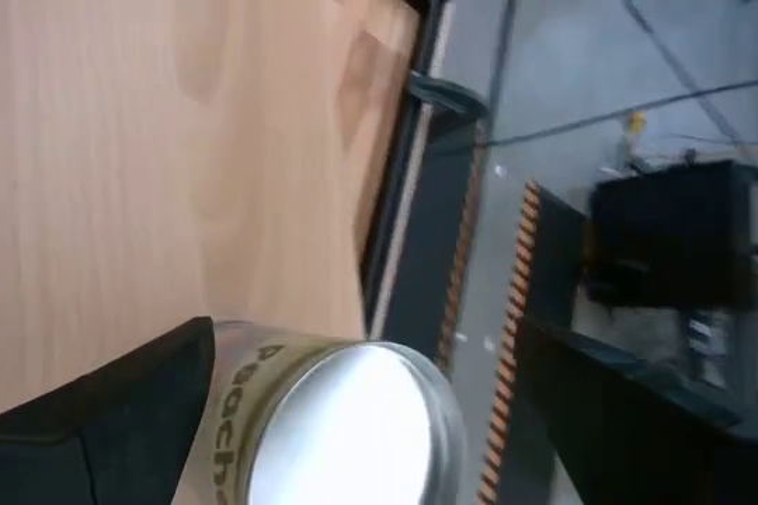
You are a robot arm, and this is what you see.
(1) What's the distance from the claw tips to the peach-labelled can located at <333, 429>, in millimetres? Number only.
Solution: 28
